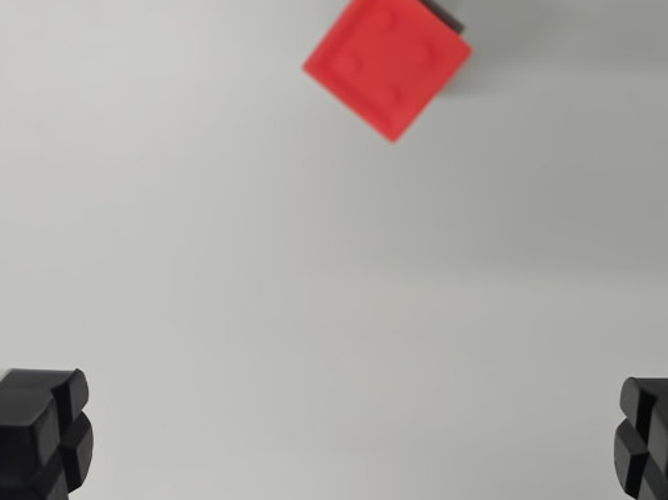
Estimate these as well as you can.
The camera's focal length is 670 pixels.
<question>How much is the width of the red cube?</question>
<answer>roughly 5.4 cm</answer>
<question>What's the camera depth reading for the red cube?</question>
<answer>roughly 29.4 cm</answer>
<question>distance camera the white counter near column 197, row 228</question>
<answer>roughly 42.7 cm</answer>
